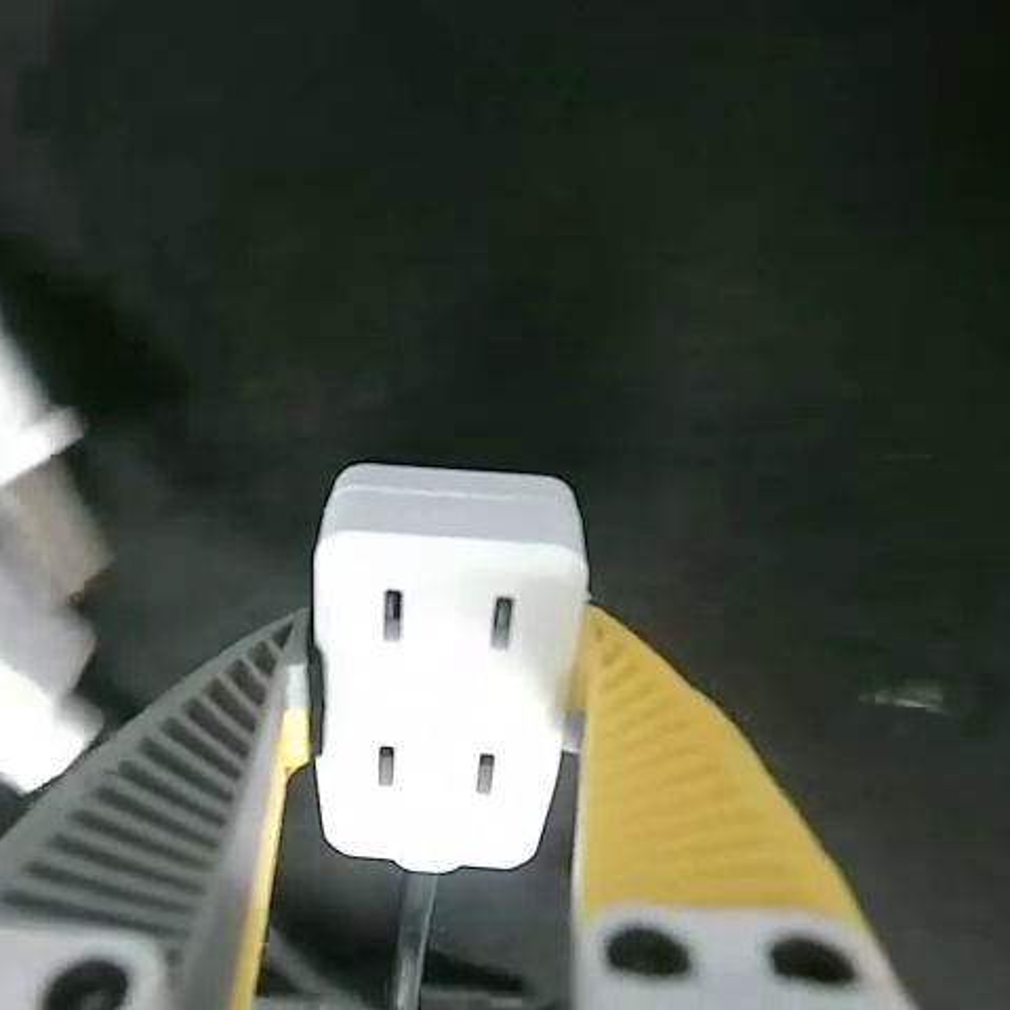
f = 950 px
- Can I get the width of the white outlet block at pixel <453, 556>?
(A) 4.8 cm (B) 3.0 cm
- (B) 3.0 cm
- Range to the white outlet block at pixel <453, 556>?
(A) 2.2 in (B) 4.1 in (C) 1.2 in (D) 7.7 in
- (B) 4.1 in
